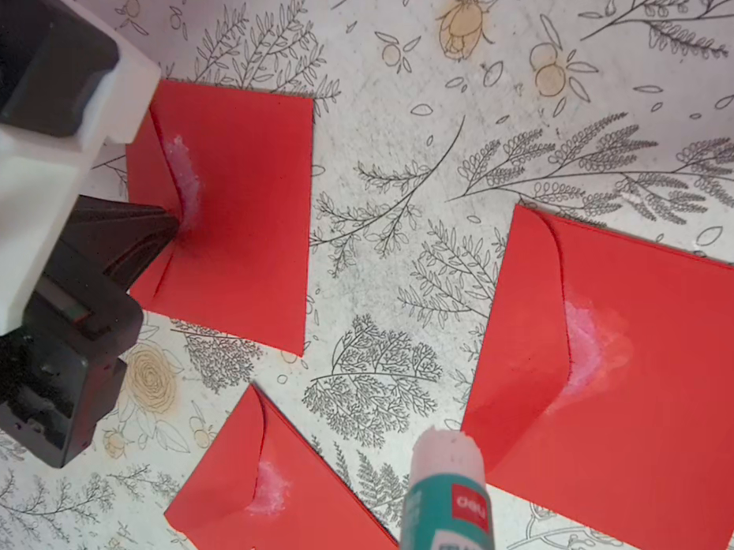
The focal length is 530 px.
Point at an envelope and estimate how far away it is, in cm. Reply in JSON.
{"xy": [645, 350], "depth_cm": 19.5}
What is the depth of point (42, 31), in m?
0.129
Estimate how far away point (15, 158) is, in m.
0.149
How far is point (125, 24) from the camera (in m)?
0.248
